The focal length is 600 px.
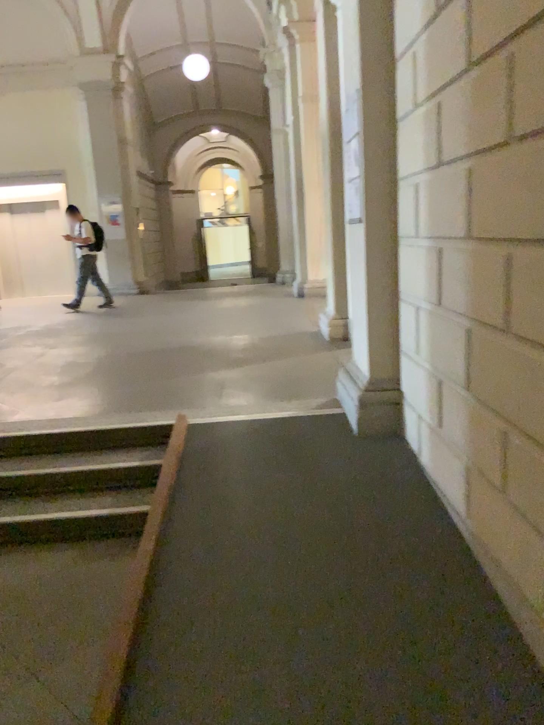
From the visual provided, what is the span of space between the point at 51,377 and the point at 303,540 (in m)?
3.15

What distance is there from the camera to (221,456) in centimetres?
328

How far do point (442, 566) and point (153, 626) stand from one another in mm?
1066

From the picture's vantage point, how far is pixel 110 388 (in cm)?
455

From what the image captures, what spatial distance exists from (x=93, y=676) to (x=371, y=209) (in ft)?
8.24

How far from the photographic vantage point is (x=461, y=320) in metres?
2.26

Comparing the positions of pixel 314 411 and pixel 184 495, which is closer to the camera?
pixel 184 495

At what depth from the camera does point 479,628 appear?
6.41ft

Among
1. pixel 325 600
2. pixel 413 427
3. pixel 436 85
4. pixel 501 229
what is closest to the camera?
pixel 501 229

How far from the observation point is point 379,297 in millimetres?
3332

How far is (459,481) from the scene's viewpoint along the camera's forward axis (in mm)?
2434

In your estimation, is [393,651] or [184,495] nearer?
[393,651]

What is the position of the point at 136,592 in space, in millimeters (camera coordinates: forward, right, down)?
(2158, -482, 849)

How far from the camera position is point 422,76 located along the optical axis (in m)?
2.54

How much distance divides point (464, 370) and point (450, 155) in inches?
31.7

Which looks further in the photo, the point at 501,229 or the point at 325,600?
the point at 325,600

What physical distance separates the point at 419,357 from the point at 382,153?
3.67 feet

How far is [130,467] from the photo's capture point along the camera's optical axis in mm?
3576

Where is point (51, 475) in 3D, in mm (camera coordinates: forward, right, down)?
(3527, -1283, 708)

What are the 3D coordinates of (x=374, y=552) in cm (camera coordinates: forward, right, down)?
(237, 40, 77)

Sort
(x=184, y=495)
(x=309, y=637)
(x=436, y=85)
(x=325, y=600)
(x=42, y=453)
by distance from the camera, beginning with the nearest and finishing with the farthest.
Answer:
(x=309, y=637) → (x=325, y=600) → (x=436, y=85) → (x=184, y=495) → (x=42, y=453)

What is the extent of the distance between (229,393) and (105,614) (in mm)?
1990

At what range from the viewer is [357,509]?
2.68 meters
